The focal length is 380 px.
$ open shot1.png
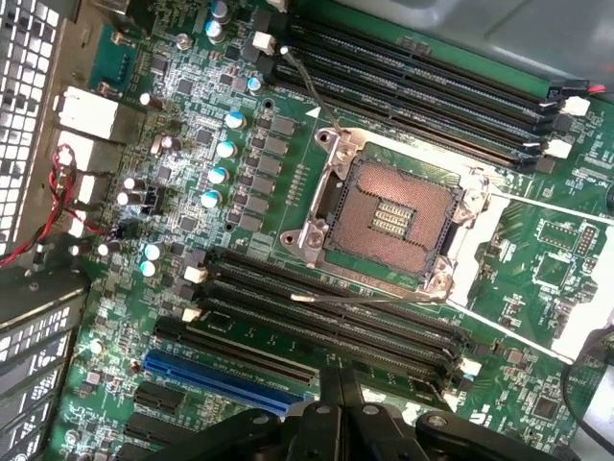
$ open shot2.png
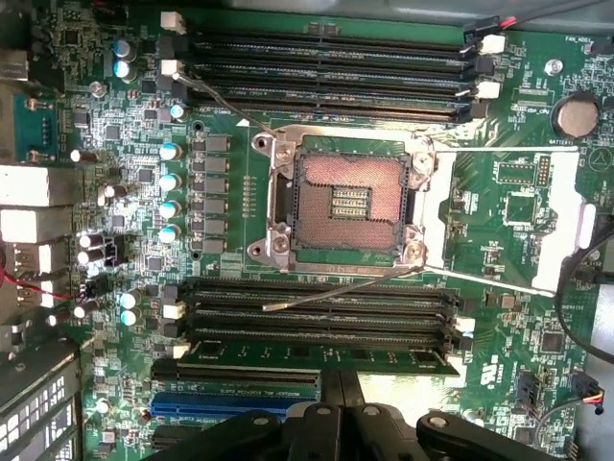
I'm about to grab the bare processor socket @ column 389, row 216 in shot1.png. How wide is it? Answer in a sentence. The span of the bare processor socket @ column 389, row 216 in shot1.png from edge to edge is 0.09 metres.
